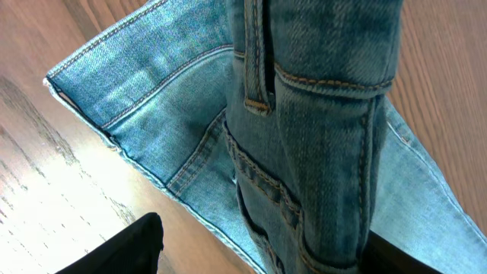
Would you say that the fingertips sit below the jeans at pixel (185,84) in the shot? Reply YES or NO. YES
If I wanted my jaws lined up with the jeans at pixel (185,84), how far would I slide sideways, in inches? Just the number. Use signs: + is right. -1.7
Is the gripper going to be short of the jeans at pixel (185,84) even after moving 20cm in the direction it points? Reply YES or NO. NO
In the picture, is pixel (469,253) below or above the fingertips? below
